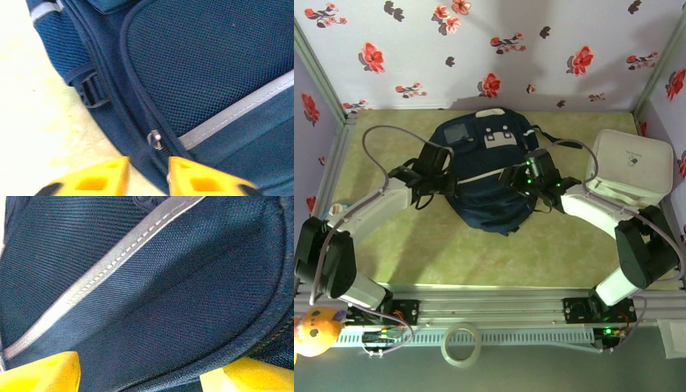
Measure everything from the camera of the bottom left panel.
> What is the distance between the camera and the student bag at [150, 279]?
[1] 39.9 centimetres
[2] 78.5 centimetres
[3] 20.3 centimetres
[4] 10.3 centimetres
[4] 10.3 centimetres
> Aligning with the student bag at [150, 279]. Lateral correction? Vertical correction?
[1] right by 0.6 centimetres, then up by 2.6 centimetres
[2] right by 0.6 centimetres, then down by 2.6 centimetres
[1] right by 0.6 centimetres, then up by 2.6 centimetres
